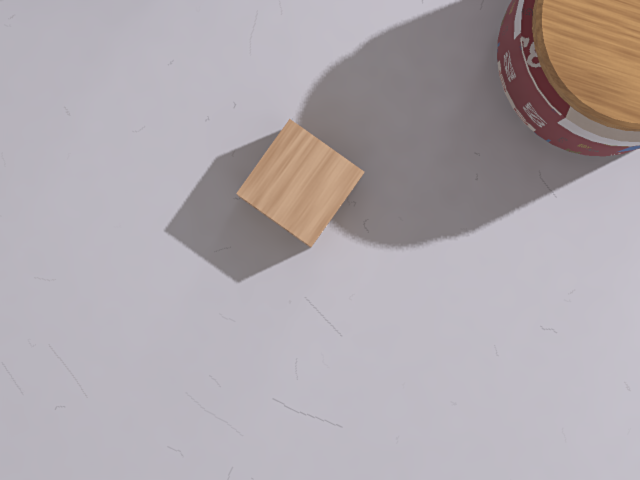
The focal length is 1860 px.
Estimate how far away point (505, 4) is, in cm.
81.4
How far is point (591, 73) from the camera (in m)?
0.70
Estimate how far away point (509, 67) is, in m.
0.77
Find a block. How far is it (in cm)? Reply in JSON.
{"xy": [300, 183], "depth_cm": 77.4}
